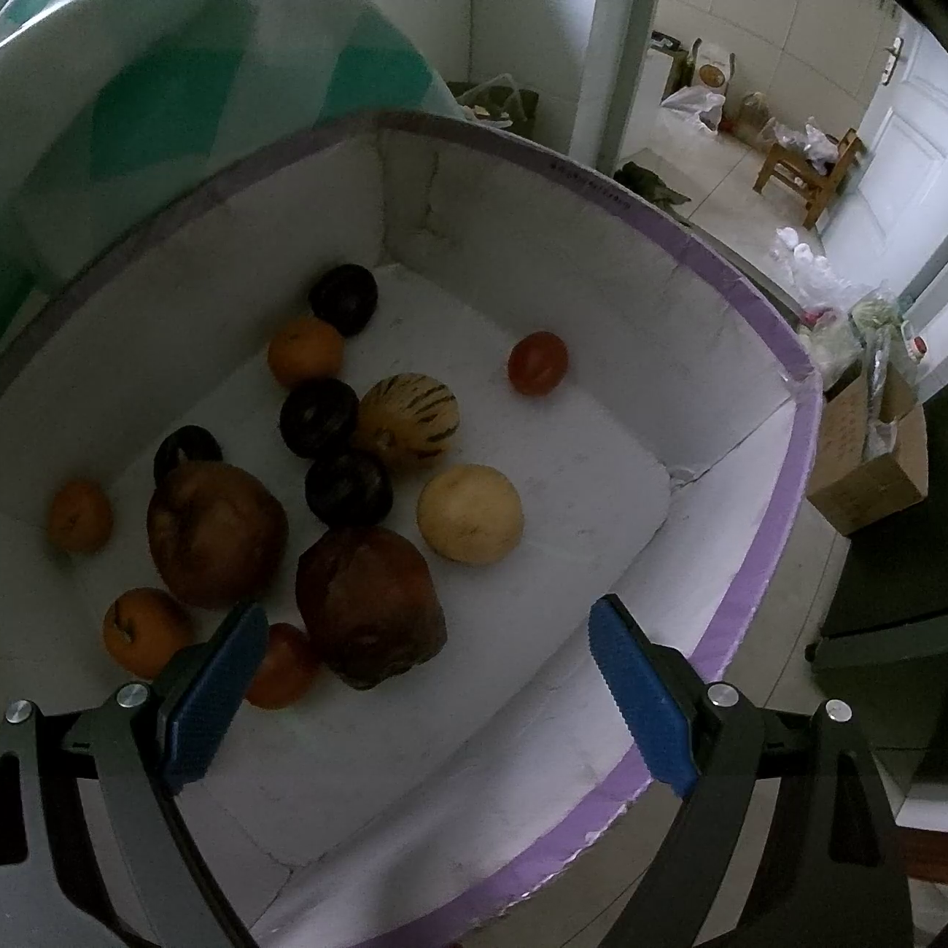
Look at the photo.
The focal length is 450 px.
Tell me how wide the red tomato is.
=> about 33 mm
